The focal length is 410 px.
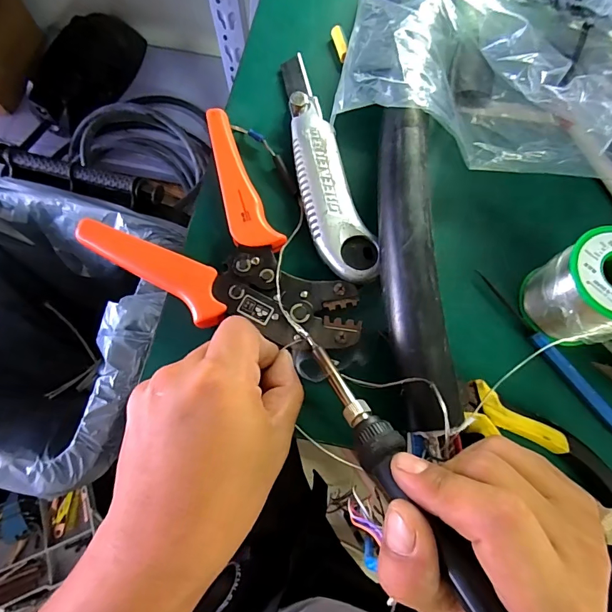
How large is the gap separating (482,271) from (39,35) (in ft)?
4.69

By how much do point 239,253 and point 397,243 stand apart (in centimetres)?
10.0

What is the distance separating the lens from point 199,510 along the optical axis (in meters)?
0.17

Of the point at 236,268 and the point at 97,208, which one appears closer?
the point at 236,268

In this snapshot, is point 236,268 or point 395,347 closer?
point 395,347

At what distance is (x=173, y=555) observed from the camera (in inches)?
6.54

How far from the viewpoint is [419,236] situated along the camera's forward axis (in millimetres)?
233

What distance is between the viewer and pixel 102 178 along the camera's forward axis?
0.64 m

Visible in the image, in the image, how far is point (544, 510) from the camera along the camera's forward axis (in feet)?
0.51

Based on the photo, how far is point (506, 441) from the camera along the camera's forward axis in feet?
0.59

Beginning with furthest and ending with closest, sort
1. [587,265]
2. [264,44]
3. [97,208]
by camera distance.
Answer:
[97,208], [264,44], [587,265]

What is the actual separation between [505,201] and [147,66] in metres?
1.27

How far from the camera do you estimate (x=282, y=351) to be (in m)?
0.24

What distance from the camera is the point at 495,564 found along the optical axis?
0.454 feet

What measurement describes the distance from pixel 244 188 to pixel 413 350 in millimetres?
151

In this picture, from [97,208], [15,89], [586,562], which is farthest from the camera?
[15,89]

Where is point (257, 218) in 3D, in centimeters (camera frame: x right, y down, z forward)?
(-3.1, -5.6, 26.6)

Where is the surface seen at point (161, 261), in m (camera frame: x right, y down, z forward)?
(-0.089, -0.027, 0.255)

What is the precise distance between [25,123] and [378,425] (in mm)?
1387

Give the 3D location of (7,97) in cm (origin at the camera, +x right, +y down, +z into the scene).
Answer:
(-81.7, -57.1, 112.8)

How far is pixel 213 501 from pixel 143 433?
41 millimetres

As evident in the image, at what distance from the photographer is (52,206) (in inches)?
24.15

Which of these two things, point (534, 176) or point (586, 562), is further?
point (534, 176)
